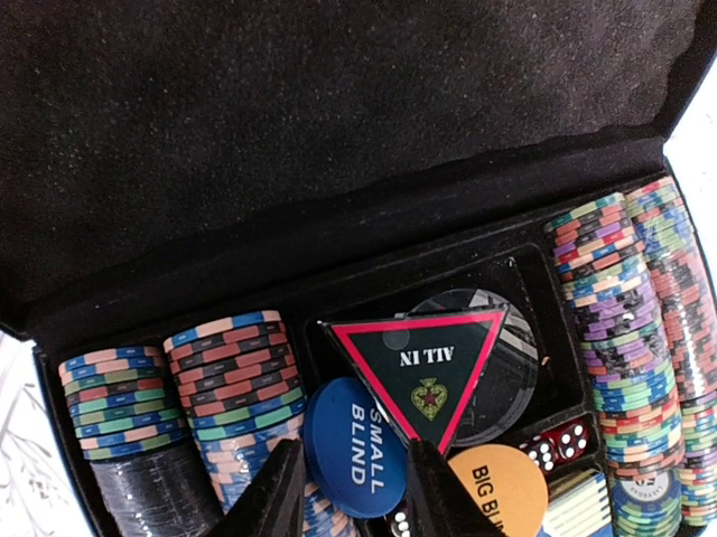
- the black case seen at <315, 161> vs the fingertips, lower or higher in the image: higher
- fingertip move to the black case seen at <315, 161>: 1.2 cm left, 6.8 cm up and 4.5 cm forward
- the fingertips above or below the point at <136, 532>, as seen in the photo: above
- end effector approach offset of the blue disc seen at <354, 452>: 0.9 cm
